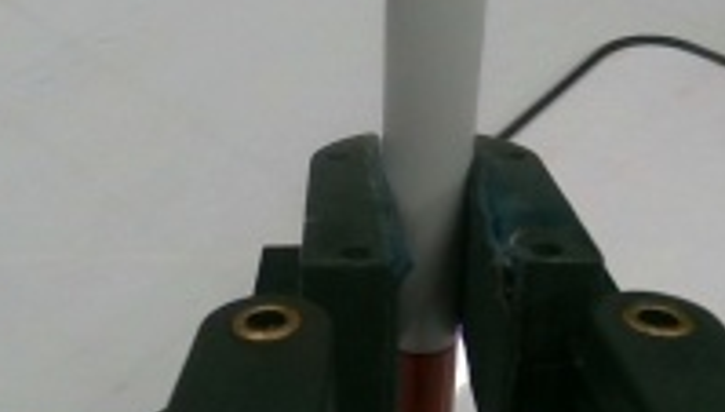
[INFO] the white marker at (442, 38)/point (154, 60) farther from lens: point (154, 60)
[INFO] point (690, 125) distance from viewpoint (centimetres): 19.0
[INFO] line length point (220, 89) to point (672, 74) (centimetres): 11.7
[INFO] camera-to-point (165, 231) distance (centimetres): 17.7
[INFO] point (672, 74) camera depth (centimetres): 20.4
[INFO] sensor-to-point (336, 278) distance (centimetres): 7.9
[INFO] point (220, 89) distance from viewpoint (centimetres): 21.3
